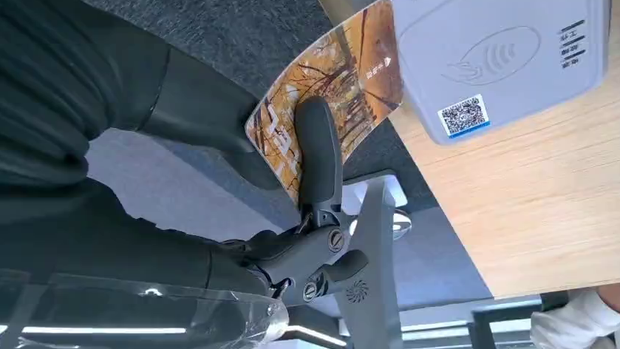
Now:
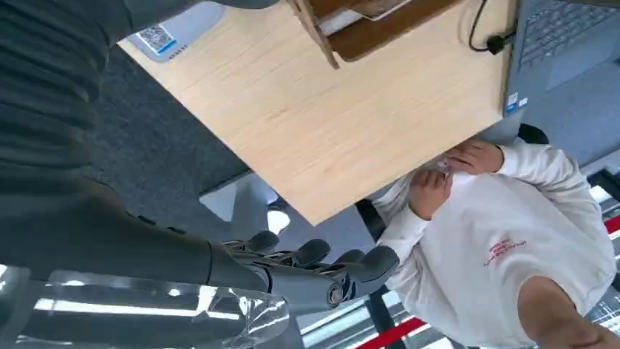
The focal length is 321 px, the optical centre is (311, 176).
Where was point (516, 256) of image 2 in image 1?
out of view
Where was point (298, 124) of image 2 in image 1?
[560, 211]
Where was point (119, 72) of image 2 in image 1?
[286, 56]
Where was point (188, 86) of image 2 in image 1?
[445, 158]
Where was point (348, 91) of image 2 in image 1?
out of view
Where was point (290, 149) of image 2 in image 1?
[525, 234]
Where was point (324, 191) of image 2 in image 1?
[534, 275]
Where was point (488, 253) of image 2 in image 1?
out of view
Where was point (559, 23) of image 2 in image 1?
out of view
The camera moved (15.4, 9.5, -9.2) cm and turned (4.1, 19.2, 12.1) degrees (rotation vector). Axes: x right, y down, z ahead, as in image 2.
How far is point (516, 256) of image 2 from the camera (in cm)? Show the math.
Same point in image 1: out of view, so can't triangulate
Depth ≈ 86.6 cm
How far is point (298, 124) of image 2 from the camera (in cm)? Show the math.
Same point in image 1: (560, 211)
Lens distortion: small
With the camera's turn undone = (560, 211) rotated by (-4.1, -19.2, -12.1) degrees = (424, 192)
Shift in x = 424 - 298 = 126 px
Pixels from centre = 424 - 311 = 113 px
Depth = (focal length * move right - pixels from centre * move ahead) / shift = (321 * 15.4 - 113 * (-9.2)) / 126 = (4943.4 - (-1039.6)) / 126 = 5983 / 126 = 47.5 cm
